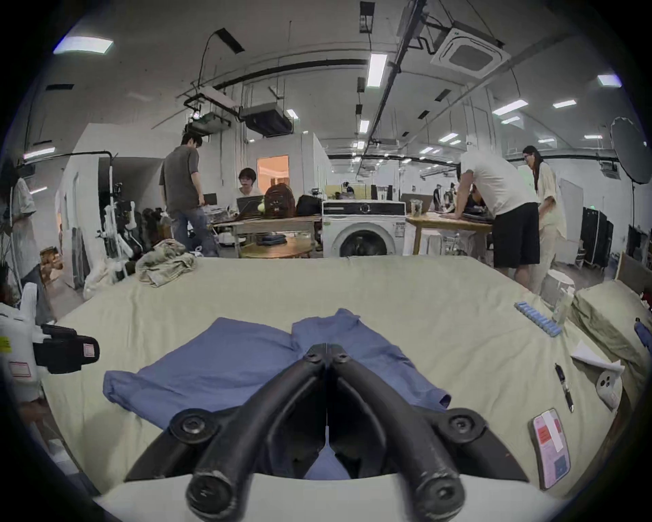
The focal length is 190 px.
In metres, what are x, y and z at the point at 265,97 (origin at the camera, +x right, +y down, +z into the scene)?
(-2.141, -5.825, 5.008)

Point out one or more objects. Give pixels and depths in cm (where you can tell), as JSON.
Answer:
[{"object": "shirt", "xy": [219, 364], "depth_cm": 30.7}, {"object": "phone", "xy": [550, 449]}, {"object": "pen", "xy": [565, 388]}]

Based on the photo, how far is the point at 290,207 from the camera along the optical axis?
1.400m

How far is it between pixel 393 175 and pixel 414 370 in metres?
8.192

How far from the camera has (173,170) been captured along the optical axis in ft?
4.530

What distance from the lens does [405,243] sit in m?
1.366

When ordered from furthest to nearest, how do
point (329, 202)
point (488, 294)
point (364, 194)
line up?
point (364, 194) → point (329, 202) → point (488, 294)

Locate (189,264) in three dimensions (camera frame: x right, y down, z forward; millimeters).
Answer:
(-685, 19, 818)

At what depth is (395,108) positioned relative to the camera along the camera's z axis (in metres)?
5.936

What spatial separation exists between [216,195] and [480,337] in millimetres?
6380

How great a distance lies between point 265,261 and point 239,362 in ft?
2.300

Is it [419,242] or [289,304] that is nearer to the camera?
[289,304]

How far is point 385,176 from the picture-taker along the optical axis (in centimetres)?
717.7

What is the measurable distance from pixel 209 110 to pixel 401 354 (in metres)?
6.254

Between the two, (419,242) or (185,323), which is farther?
(419,242)

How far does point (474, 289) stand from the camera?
1.853 feet

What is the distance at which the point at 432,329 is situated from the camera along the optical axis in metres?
0.400

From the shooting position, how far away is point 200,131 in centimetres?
408.2
